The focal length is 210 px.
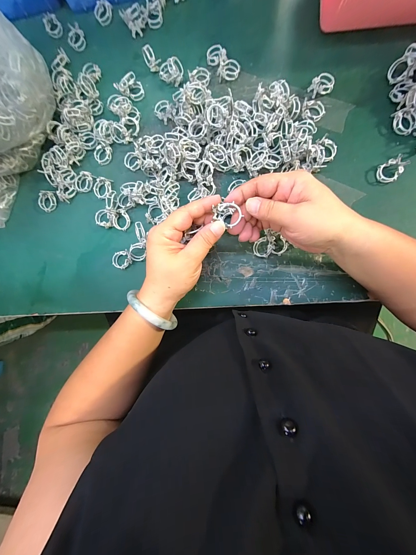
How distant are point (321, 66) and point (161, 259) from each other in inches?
14.54

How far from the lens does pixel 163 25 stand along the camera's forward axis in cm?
34.1

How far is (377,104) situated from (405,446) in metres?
0.396

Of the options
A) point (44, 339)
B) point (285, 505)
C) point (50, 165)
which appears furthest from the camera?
point (44, 339)

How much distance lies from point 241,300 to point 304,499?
7.93 inches

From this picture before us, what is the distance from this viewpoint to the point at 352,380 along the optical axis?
168mm

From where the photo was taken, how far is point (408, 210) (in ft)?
0.926

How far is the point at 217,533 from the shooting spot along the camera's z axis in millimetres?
118

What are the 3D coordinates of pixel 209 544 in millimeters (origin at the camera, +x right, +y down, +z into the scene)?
(1, 143, 116)

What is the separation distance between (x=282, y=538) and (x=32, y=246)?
439 millimetres

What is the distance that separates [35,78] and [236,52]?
28.8cm

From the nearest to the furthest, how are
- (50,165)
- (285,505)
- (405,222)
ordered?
(285,505) → (405,222) → (50,165)

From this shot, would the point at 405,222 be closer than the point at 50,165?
Yes

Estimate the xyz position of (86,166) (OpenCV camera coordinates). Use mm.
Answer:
(-196, -179, 346)

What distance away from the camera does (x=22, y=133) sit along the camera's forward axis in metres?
0.297

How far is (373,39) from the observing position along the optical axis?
30.2cm

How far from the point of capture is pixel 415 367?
0.575 ft

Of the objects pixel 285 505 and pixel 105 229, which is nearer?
pixel 285 505

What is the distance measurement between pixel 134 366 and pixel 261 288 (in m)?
0.188

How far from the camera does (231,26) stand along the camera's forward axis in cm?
33.1

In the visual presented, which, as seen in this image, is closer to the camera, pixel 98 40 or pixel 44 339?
pixel 98 40

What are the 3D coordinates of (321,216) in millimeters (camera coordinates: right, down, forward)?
(101, -54, 190)

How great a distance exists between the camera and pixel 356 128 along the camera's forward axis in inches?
11.62
